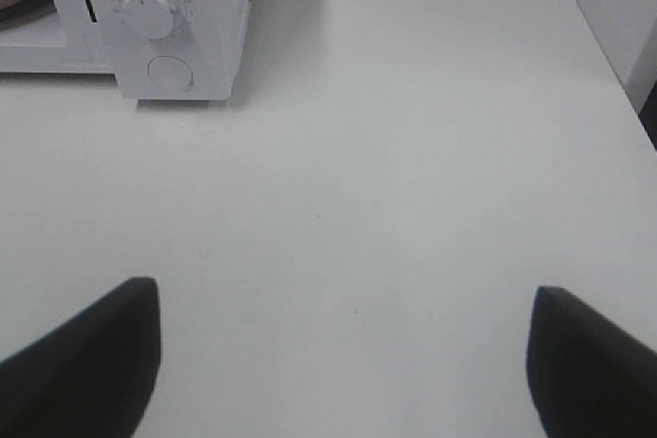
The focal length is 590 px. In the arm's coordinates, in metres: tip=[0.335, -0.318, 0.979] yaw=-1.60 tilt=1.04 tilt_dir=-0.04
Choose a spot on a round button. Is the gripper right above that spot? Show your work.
Round button: at (169, 72)
Going straight down, the gripper lands: below the picture
Offset right in the picture ≈ -0.135 m
Offset up in the picture ≈ 0.320 m
Picture right, in the arm's axes = (cos(yaw), sin(yaw)) = (cos(-1.60), sin(-1.60)) = (-0.029, -1.000)
Picture up, in the arm's axes = (-sin(yaw), cos(yaw)) = (1.000, -0.029)
Move = offset right × picture right + offset up × picture up = -0.135 × (-0.029, -1.000) + 0.320 × (1.000, -0.029) = (0.324, 0.126) m
New position = tip + move = (0.335, -0.318) + (0.324, 0.126) = (0.659, -0.192) m
Length of the move = √(0.324² + 0.126²) = 0.348 m
Lined up (within 0.02 m)? 0.348 ≥ 0.02, so no
